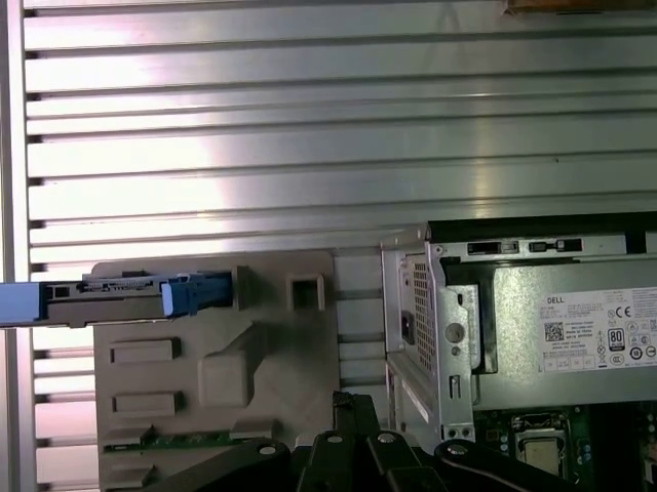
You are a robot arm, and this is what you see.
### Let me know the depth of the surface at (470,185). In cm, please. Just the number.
38.0

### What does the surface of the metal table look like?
It is silvery and lined with long parallel grooves.

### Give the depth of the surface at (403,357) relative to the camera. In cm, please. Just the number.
33.7

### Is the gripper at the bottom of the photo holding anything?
No, it doesn't appear to be holding anything.

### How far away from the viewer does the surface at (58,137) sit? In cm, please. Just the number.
37.4

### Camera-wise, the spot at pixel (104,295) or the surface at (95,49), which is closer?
spot at pixel (104,295)

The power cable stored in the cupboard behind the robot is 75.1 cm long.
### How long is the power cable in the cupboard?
75.1 cm

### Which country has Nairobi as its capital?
Kenya

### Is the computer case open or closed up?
Open

